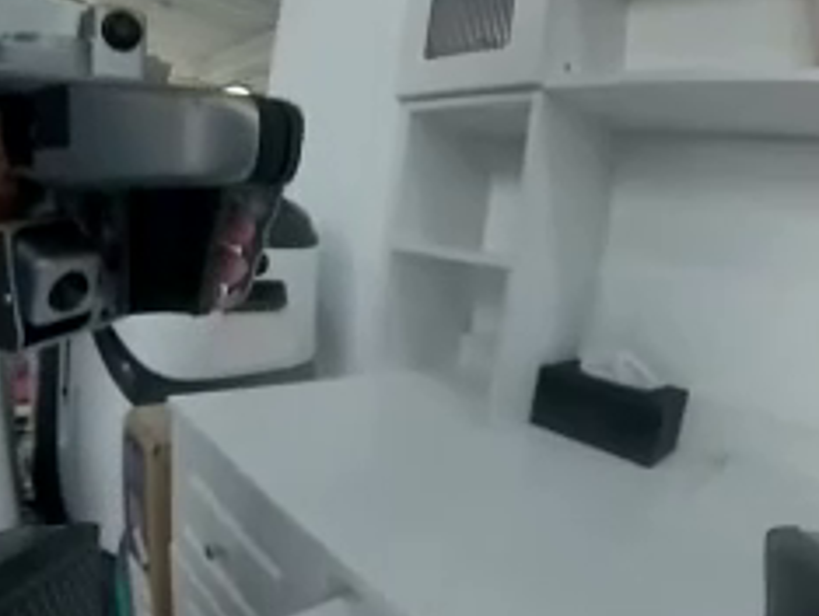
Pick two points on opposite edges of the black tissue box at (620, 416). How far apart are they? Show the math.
Physical span ~ 20.9 cm
Edges: (536, 395), (676, 430)
Span in the image = sqrt((676 - 536)**2 + (430 - 395)**2) = 144 px
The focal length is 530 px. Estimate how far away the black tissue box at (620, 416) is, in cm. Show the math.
Depth = focal length * physical span / span in the image = 530 * 20.9 / 144 = 76.9 cm
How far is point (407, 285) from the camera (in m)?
0.924
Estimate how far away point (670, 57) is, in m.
0.795
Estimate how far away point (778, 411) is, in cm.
67.4
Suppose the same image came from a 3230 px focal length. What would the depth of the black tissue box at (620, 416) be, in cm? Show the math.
Depth = focal length * physical span / span in the image = 3230 * 20.9 / 144 = 468.8 cm
